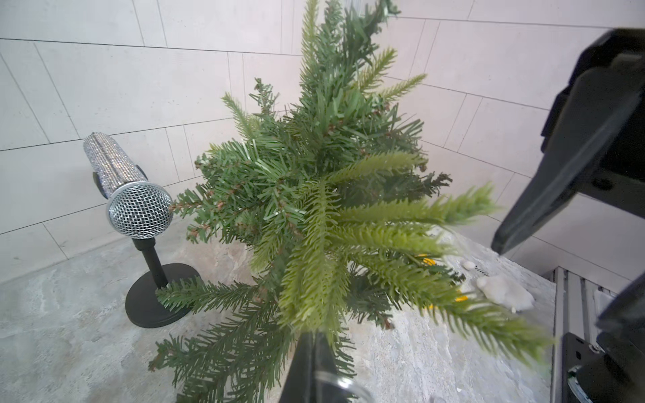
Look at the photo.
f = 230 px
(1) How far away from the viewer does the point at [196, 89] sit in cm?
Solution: 48.3 cm
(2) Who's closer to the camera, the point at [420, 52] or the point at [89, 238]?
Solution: The point at [89, 238]
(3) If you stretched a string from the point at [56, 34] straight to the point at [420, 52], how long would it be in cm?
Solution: 72.5 cm
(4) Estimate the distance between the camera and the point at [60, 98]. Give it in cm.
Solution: 36.2 cm
